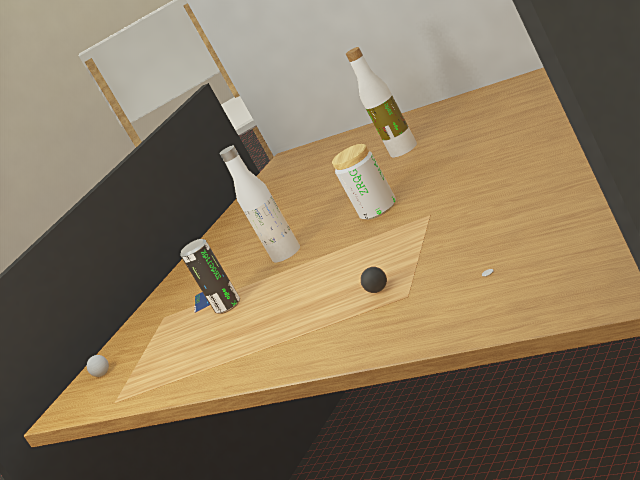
- Roughly how long would you say the bottle @ x=381, y=107 is?
- 0.8 ft.
- What's the actual width across the bottle @ x=381, y=107?
- 0.2 ft.
- Straight-line distance, the ball @ x=97, y=365 to the bottle @ x=381, y=107?
- 2.5 ft.
- How far is the bottle @ x=381, y=107 from where the picture was taken?
- 8.6 ft.
